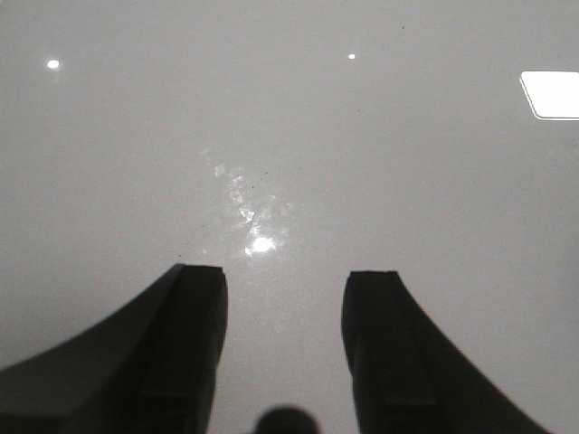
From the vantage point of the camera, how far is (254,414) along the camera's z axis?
0.265 meters

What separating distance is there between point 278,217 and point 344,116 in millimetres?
128

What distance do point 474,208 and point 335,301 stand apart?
13.9 centimetres

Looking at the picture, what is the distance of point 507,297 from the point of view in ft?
1.014

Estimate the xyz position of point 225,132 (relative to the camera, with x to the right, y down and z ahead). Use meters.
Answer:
(-0.059, -0.059, 0.402)

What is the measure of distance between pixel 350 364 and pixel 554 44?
50.2 centimetres

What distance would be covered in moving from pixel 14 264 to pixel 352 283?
0.307 meters

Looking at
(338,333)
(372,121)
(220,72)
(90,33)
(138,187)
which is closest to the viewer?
(338,333)

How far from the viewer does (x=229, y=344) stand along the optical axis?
290 mm

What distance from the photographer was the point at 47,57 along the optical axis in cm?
46.7

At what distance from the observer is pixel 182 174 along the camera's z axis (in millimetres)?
374

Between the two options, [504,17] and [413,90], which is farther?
[504,17]

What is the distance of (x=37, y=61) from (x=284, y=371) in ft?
1.321

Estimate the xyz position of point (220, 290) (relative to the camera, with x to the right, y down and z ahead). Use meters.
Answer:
(-0.017, 0.022, 0.105)

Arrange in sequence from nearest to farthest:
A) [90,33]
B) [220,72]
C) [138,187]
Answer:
[138,187] → [220,72] → [90,33]

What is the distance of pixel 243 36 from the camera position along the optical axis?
1.600 feet

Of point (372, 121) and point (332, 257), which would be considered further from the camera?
point (372, 121)

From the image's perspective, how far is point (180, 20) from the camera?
0.506 m

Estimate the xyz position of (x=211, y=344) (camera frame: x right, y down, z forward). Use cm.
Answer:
(-1.6, 3.0, 9.2)

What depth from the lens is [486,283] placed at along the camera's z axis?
31.5 centimetres

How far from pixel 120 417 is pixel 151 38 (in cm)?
48.1

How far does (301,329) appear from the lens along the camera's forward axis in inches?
11.62

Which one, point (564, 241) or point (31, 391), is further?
point (564, 241)
